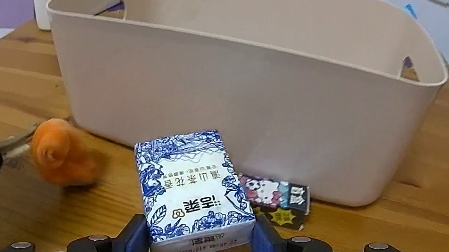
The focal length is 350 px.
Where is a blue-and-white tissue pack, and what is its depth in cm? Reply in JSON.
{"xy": [196, 206], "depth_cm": 14.1}
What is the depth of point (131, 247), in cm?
10.9
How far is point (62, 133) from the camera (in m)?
0.217
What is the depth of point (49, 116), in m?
0.324
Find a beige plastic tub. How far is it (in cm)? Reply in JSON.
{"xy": [290, 66], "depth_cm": 18.1}
